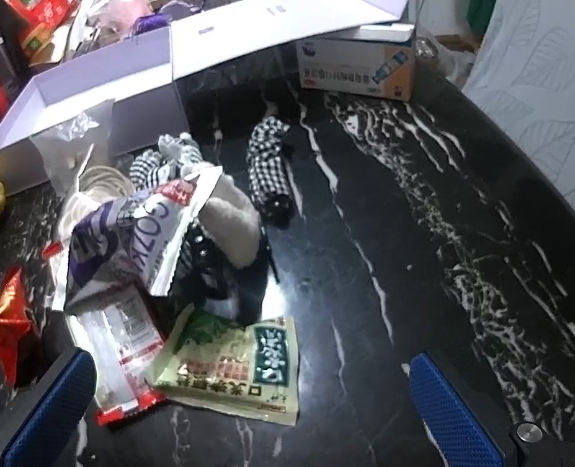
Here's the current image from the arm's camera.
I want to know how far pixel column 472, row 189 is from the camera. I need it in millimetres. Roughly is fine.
I'd say 265 mm.
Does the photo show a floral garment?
Nope.
